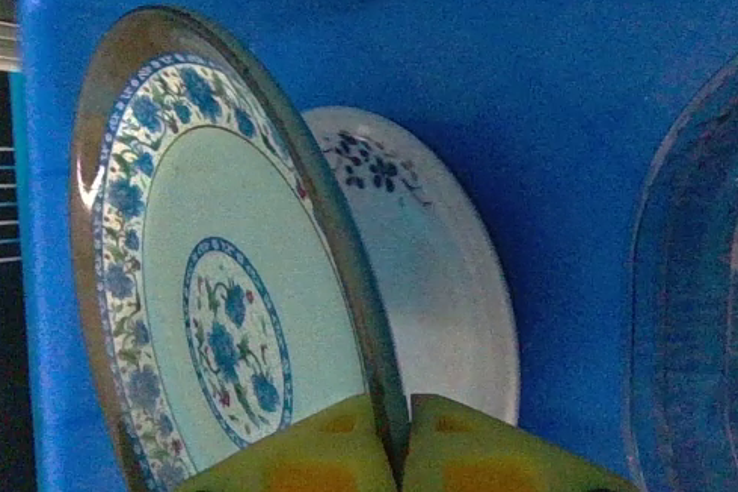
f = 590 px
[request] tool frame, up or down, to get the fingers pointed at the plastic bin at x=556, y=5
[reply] up
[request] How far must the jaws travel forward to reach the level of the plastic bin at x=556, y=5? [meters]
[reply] 0.107
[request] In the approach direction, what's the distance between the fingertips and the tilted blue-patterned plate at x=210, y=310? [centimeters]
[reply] 5.6
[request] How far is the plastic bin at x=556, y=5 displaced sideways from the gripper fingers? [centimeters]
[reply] right by 4.4
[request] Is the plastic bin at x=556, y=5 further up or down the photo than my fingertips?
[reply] up
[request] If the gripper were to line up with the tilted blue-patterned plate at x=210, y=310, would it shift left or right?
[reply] left
